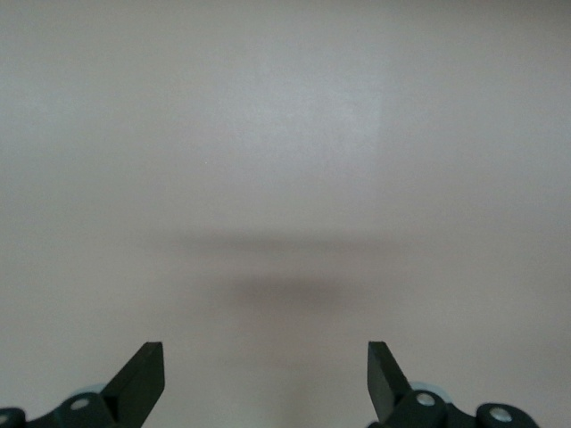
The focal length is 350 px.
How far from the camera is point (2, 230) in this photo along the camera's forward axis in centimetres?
57.2

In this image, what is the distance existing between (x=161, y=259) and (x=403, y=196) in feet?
1.322

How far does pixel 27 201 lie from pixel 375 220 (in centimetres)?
56.7

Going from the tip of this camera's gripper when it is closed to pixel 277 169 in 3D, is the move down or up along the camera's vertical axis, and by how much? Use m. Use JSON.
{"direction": "up", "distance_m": 0.137}

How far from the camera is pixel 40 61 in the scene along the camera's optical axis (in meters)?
0.526

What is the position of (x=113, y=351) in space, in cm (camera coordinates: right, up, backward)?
(-30.4, -23.4, -59.9)

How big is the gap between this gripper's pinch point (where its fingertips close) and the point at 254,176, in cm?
40.1

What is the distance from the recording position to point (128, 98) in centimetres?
53.0

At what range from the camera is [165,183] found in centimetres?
54.9

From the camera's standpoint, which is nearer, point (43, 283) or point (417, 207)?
point (417, 207)

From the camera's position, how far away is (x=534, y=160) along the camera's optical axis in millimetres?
522

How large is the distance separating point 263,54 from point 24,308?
1.919 feet

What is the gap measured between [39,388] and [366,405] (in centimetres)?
58.0

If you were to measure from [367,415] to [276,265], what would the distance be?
12.37 inches

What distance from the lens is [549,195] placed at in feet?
1.737

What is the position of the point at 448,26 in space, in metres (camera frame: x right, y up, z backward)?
(0.232, 0.278, -0.497)

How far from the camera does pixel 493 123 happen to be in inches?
20.30

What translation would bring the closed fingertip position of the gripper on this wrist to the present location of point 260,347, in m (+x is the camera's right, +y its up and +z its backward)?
(-0.036, -0.158, -0.423)

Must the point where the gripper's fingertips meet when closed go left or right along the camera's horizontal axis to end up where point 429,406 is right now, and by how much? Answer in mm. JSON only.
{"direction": "right", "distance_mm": 51}

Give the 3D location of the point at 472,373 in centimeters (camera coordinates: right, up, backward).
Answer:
(31.1, -26.3, -58.0)

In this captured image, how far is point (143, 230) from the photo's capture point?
0.563m

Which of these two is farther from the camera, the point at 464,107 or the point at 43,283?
the point at 43,283

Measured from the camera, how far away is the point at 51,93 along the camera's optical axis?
533mm

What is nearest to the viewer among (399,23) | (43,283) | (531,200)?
(399,23)

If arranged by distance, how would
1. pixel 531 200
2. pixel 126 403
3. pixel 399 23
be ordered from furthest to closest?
pixel 531 200 > pixel 399 23 > pixel 126 403

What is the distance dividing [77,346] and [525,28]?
874 millimetres

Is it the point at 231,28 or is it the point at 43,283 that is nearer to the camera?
the point at 231,28
